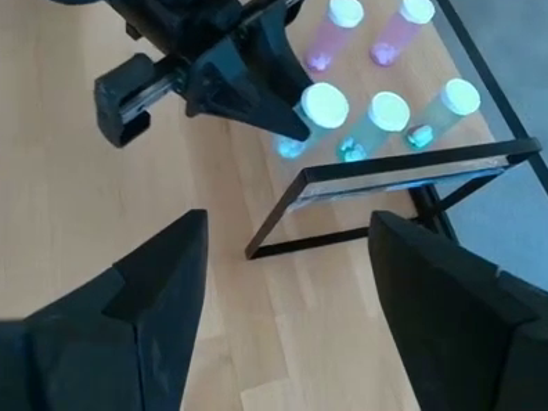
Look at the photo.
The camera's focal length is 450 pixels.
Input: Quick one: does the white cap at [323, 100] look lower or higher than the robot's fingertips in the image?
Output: Higher.
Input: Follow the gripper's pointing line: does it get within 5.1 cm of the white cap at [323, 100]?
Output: Yes.
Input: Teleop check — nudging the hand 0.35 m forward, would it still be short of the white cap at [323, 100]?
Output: No.
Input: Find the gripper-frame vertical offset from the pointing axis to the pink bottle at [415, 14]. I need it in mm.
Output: 38 mm up.
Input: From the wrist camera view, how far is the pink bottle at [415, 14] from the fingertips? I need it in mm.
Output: approx 297 mm
